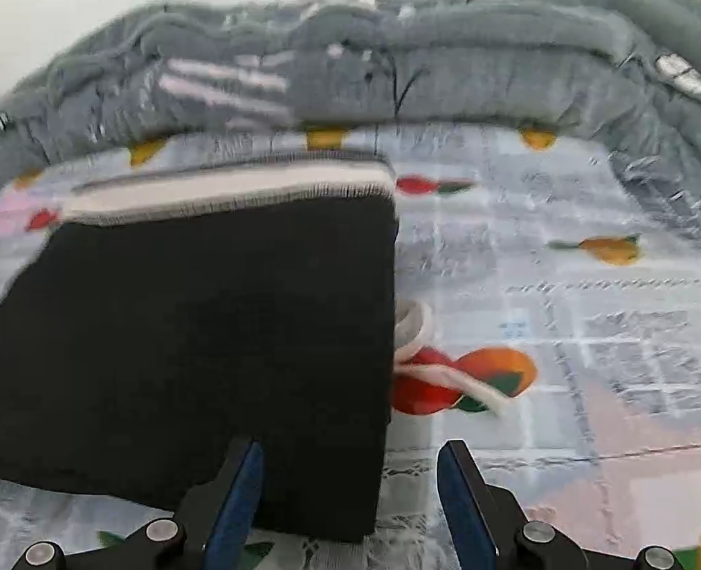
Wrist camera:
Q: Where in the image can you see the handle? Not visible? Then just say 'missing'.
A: missing
Q: I need the actual distance from the spot at pixel x=214, y=416 to the spot at pixel x=432, y=566, not the on-screen one. Measure in mm.
A: About 104 mm.
Q: Point to the rumpled grey duvet. Not visible? Then just say 'missing'.
A: x=411, y=57
Q: Locate a white drawstring and estimate the distance from the camera (mm). Not visible? Then just say 'missing'.
A: x=463, y=381, 206 mm
